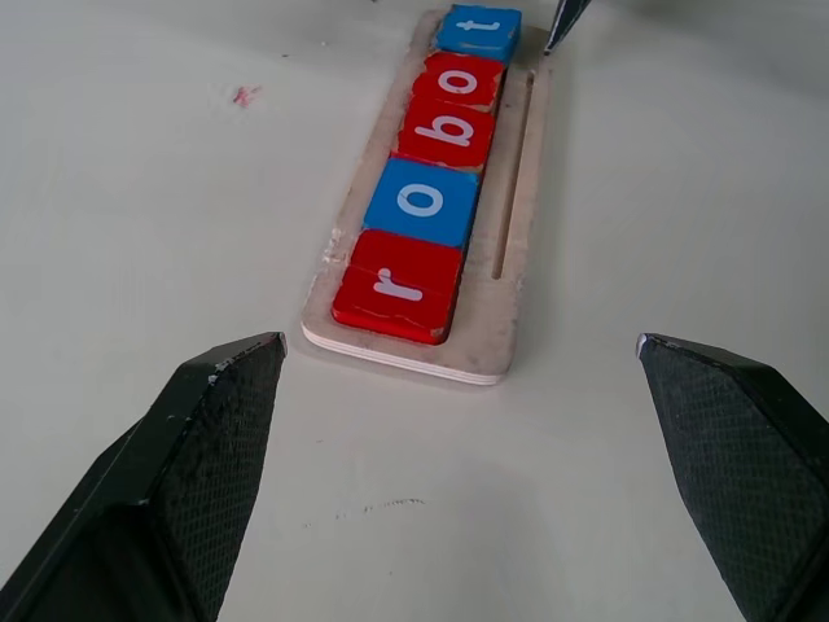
Viewing this photo on a small screen that starts at the top and scrolls down, which of the red block @ (456, 78) or the red tile @ (398, 284) comes into view last? The red tile
Taking the top-left corner as the origin, which would have the minimum y pixel coordinate, the red block @ (456, 78) or the red tile @ (398, 284)? The red block
